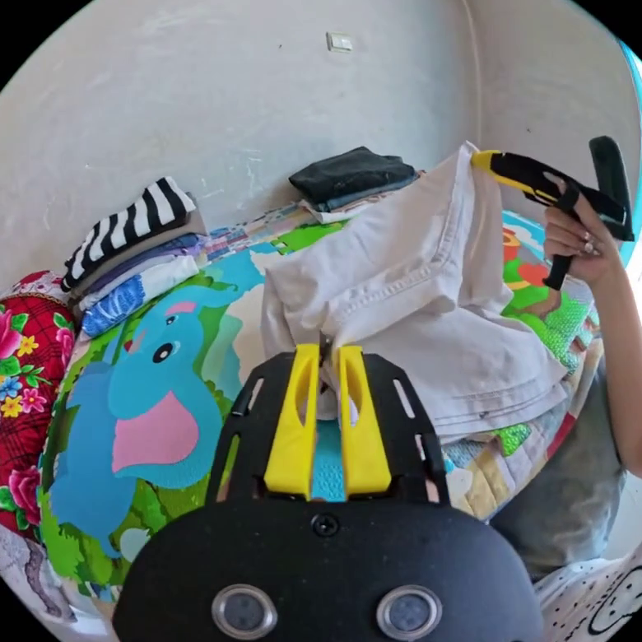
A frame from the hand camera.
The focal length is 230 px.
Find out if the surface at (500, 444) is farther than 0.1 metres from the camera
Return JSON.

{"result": true}

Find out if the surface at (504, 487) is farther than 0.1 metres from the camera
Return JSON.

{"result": true}

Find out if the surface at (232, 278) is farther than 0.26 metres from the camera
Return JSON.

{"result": true}

